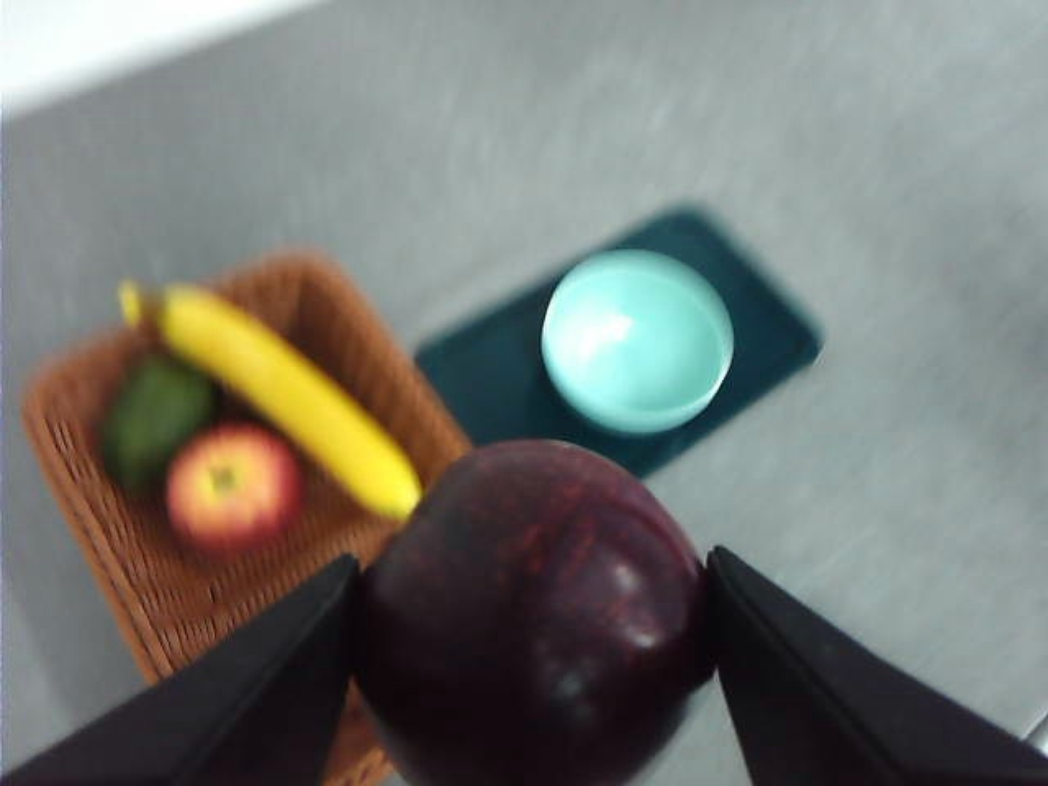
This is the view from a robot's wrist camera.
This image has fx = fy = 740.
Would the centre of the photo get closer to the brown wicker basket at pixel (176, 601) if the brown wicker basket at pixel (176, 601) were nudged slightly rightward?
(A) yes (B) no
(A) yes
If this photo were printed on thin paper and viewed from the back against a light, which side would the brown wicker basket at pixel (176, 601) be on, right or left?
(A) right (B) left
(A) right
